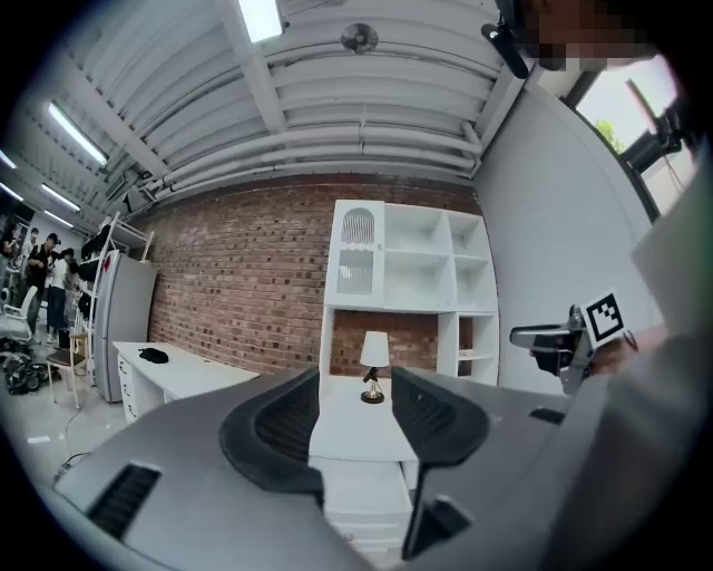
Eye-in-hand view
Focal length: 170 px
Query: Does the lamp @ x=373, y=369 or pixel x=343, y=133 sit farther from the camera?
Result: Pixel x=343, y=133
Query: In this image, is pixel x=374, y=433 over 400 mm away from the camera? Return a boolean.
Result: True
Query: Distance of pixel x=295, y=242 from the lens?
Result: Approx. 1286 mm
